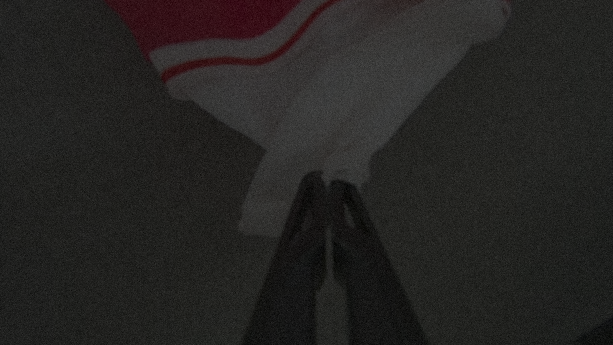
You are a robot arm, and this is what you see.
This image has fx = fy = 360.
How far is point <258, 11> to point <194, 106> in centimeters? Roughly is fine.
About 6 centimeters
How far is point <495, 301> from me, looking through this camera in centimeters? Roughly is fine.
About 20 centimeters
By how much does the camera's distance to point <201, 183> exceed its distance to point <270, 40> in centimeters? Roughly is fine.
About 3 centimeters
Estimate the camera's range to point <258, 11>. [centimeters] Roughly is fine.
About 15 centimeters
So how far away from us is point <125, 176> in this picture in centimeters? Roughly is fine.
About 18 centimeters
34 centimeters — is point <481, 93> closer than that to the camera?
Yes
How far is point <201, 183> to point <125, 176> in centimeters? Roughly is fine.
About 4 centimeters
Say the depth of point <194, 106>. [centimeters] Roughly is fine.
About 18 centimeters
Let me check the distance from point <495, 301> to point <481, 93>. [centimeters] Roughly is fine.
About 12 centimeters
